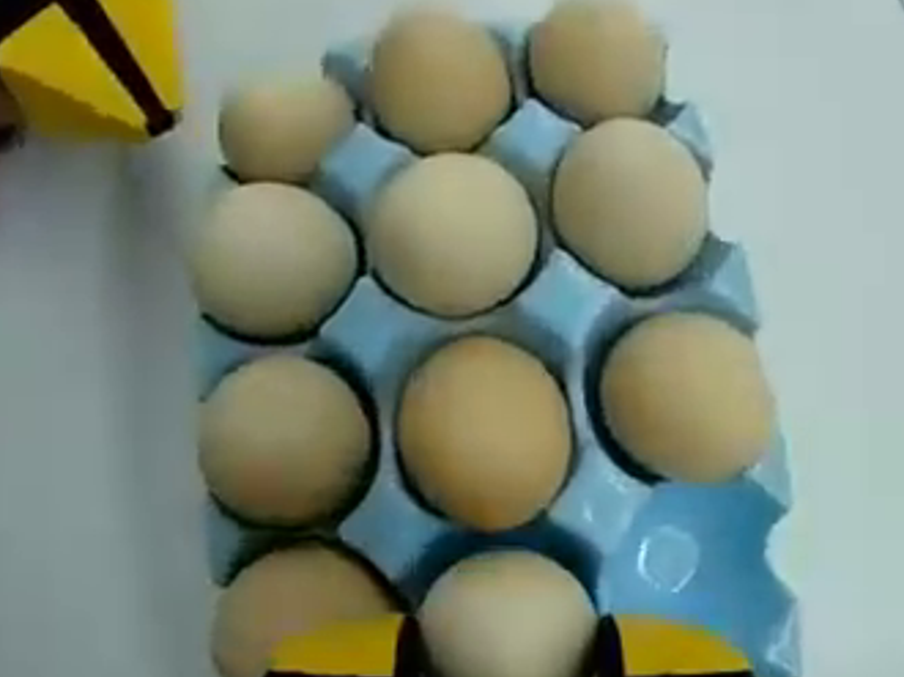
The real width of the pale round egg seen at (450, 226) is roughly four centimetres.
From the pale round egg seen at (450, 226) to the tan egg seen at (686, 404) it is seven centimetres.
